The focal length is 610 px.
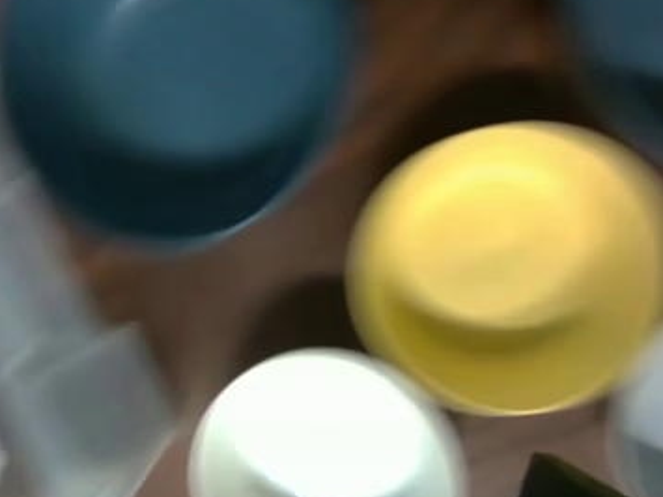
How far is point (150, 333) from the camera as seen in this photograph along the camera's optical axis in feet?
1.066

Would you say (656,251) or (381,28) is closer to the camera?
(656,251)

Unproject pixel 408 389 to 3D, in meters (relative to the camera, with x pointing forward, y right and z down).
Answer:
(0.284, 0.034, 0.065)

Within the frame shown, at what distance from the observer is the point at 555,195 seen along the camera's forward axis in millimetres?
297

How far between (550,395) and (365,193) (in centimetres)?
12.4

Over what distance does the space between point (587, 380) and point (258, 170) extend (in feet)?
0.584

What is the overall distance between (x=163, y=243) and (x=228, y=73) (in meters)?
0.101

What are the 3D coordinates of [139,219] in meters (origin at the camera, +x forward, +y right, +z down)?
(0.291, -0.095, -0.015)

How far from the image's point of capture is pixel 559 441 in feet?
1.006

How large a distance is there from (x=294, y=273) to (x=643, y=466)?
0.606 feet

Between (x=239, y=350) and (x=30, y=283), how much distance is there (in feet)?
0.423

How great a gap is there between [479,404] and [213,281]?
0.471 feet

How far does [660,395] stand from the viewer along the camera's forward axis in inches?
11.86

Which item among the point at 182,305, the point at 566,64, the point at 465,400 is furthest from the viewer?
the point at 182,305

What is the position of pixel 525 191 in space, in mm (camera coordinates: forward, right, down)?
(298, 87, -26)

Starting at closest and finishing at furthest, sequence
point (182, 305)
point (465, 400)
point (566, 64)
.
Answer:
point (465, 400) < point (566, 64) < point (182, 305)

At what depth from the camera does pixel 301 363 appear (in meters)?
0.278

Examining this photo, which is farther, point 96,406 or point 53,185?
point 96,406

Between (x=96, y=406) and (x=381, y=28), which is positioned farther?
(x=96, y=406)

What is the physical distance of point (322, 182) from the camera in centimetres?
31.3

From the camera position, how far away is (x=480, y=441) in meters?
0.310

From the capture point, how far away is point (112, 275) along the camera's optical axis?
325 millimetres

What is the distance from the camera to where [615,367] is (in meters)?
0.275
